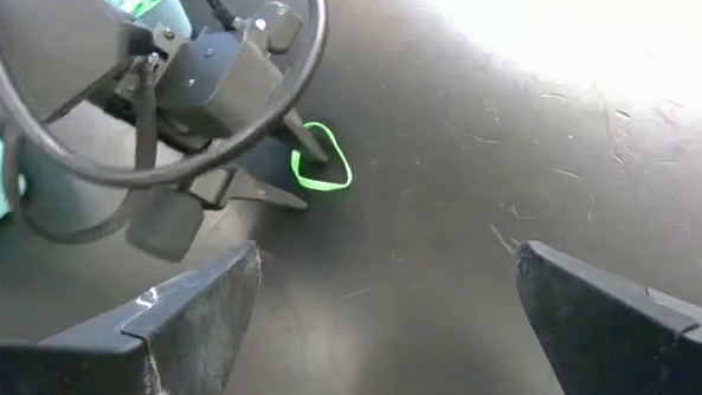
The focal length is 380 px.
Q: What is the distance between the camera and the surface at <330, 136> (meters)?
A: approx. 0.325 meters
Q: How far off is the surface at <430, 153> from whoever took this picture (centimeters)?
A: approx. 30.2 centimeters
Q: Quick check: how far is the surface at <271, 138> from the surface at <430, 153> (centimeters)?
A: approx. 13.8 centimeters
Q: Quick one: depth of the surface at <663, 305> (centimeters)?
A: approx. 6.8 centimeters
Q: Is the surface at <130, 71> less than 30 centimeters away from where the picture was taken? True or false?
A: true
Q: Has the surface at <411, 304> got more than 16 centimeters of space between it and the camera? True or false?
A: true
